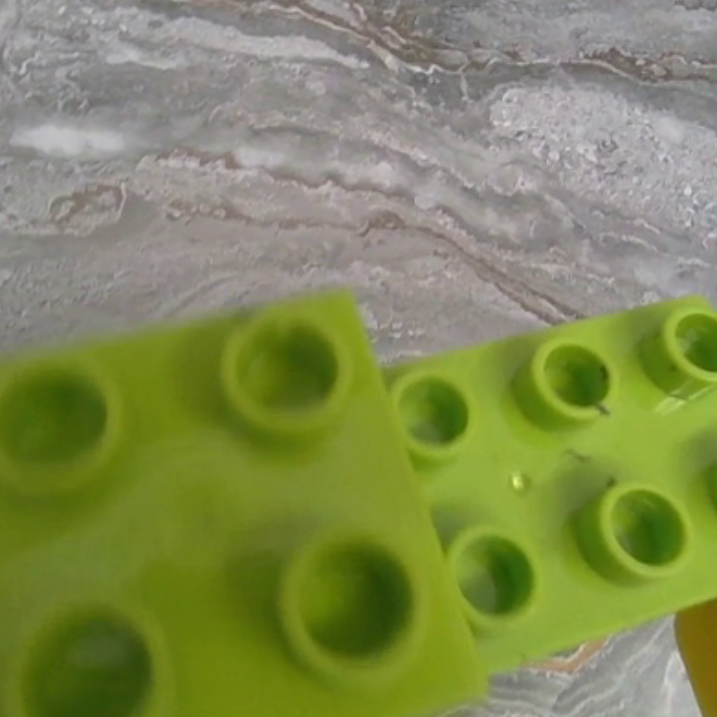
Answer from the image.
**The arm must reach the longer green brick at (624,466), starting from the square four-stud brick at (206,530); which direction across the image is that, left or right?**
right

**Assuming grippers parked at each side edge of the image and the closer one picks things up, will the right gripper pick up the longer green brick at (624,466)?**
yes

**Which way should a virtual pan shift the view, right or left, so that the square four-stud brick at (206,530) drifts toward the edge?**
right

